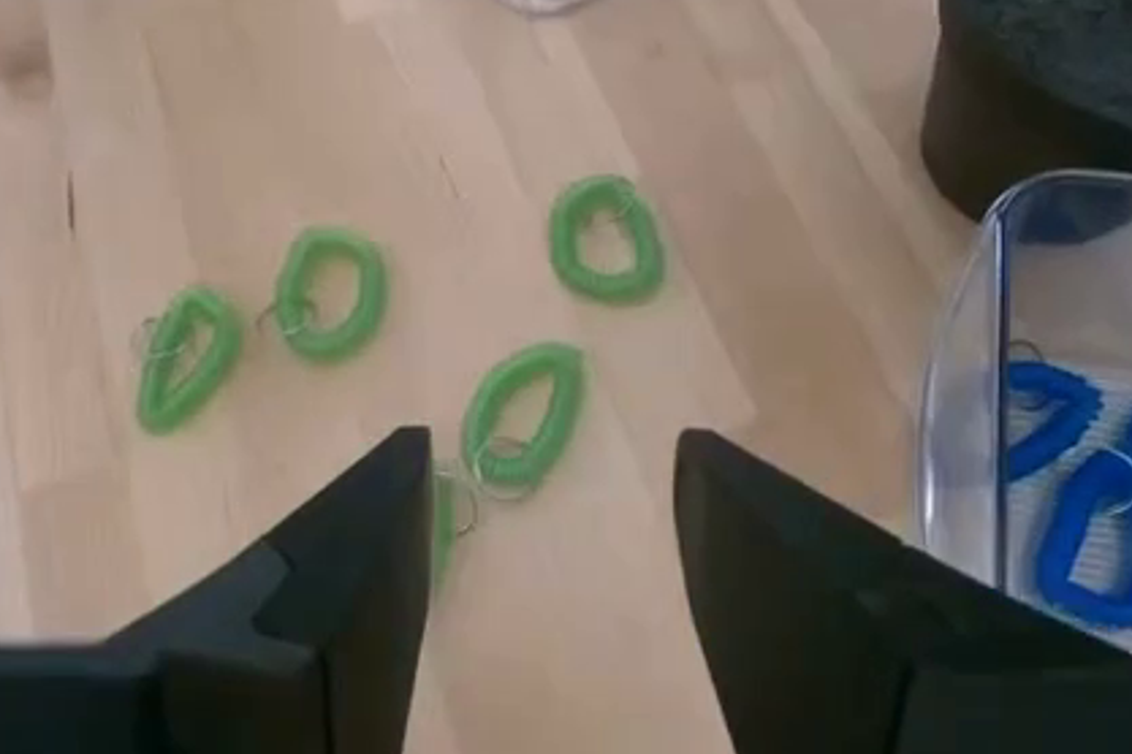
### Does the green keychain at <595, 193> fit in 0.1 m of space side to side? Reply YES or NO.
YES

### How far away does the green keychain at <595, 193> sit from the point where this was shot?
0.365 m

